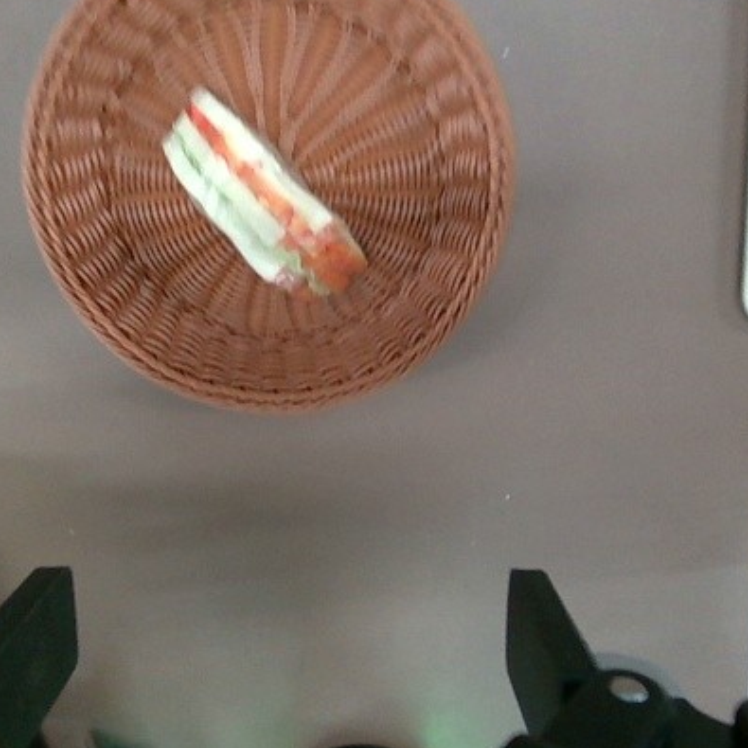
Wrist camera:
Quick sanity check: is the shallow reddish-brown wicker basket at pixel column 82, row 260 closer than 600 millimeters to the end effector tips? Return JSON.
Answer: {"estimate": true}
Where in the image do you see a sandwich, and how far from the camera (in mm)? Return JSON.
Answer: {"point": [262, 195], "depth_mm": 396}
